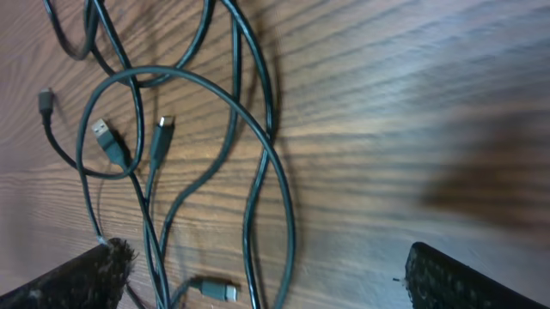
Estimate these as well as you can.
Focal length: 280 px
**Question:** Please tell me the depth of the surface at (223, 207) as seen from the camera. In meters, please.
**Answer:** About 0.176 m.

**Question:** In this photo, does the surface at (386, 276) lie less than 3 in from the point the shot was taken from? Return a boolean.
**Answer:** False

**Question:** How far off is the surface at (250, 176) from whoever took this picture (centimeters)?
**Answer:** About 16.1 cm.

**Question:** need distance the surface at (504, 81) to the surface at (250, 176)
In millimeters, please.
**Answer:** It comes to 120 mm.

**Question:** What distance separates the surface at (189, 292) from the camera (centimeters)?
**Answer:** Maybe 21.0 cm.

